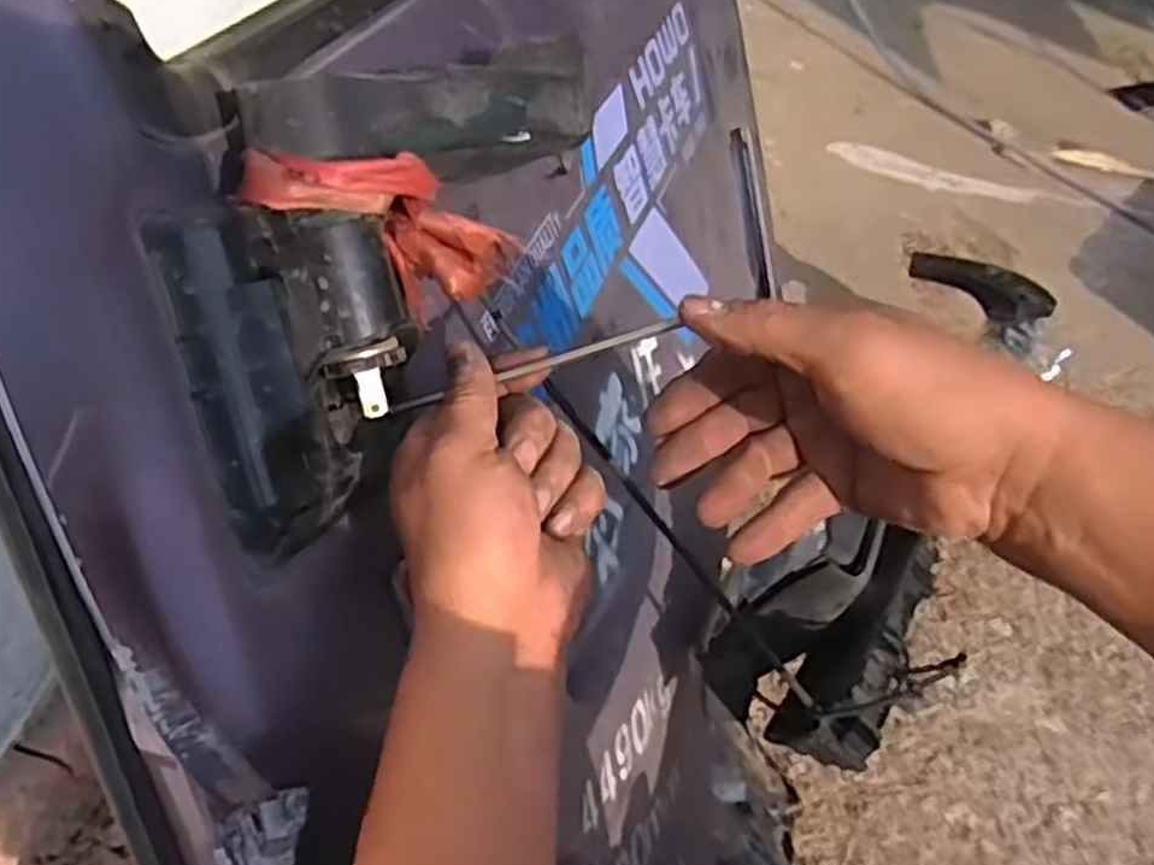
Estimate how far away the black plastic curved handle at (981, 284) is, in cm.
112.9
